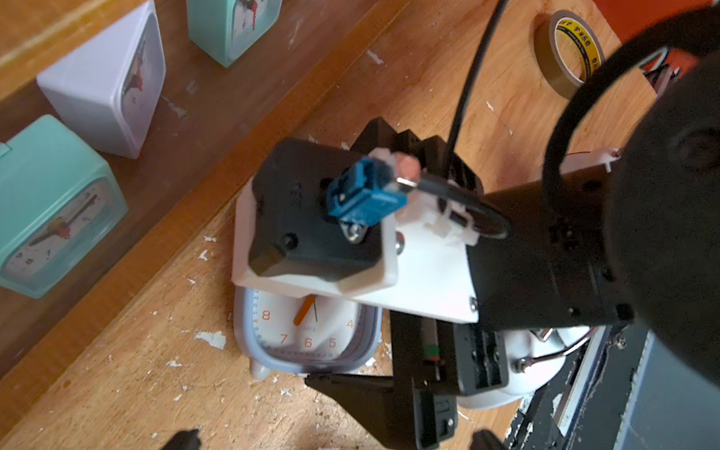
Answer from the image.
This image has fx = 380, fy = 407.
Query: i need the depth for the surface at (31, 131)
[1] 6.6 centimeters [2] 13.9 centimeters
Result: [2] 13.9 centimeters
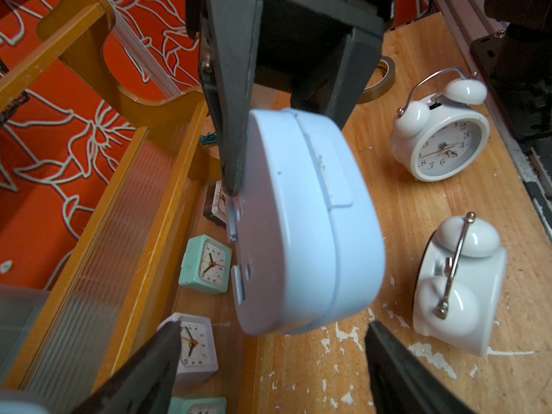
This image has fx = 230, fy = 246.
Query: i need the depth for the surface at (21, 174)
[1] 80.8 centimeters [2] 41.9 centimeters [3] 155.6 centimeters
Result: [2] 41.9 centimeters
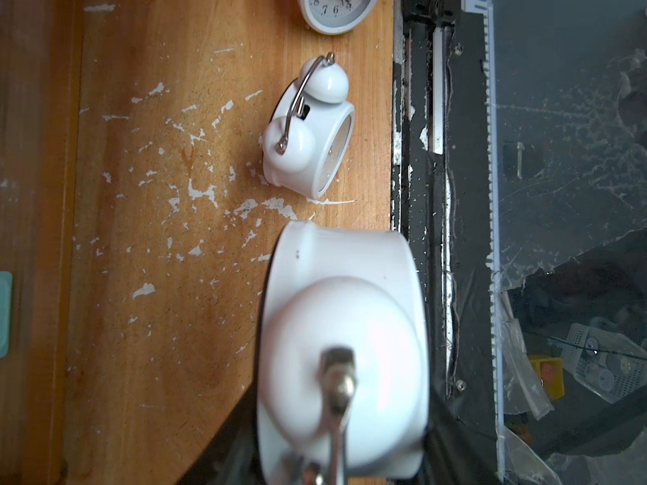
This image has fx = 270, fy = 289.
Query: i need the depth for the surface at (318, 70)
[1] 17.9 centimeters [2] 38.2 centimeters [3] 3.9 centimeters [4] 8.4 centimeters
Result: [1] 17.9 centimeters
